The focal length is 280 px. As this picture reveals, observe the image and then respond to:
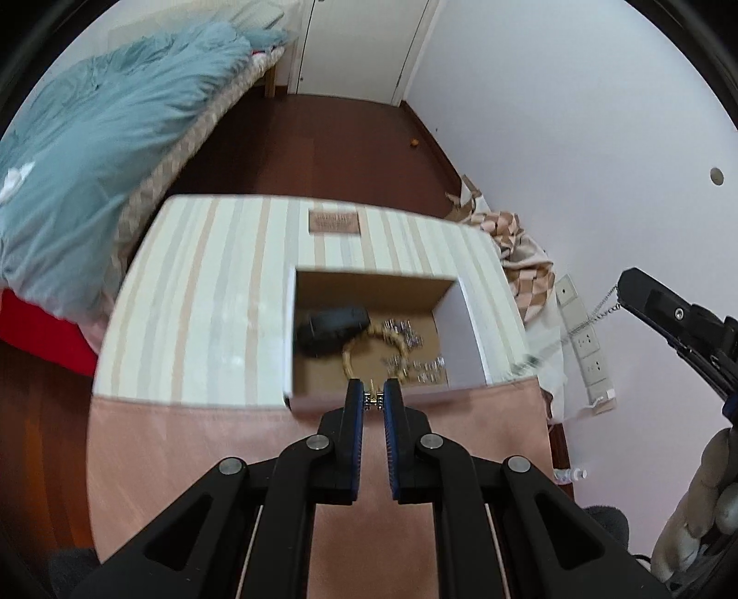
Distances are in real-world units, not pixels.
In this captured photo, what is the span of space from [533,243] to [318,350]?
2.857 feet

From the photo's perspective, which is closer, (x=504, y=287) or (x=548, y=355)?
(x=504, y=287)

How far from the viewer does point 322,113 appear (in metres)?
1.56

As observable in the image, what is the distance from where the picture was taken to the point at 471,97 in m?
1.09

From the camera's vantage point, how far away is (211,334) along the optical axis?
0.27 meters

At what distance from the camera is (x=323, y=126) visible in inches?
56.90

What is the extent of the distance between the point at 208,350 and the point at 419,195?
1.23 m

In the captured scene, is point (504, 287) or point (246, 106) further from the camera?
point (246, 106)

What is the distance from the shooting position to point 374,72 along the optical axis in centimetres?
162.4

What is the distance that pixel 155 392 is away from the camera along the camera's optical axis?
0.22 metres

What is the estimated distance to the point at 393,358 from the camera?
1.014 ft

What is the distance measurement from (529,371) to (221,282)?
0.42 metres

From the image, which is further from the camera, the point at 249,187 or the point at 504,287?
the point at 249,187

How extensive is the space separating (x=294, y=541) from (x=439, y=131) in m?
1.90

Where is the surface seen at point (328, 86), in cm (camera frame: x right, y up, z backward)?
(-34.2, 179.9, -169.8)

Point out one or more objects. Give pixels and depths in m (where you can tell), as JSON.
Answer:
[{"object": "gold beaded bracelet", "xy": [369, 343]}, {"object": "blue duvet", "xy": [106, 138]}, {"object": "open white box", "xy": [466, 323], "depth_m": 0.281}, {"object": "thin silver chain", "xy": [595, 318]}]

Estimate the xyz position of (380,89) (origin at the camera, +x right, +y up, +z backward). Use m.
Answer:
(0.073, 1.815, -1.774)

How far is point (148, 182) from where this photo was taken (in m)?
0.36
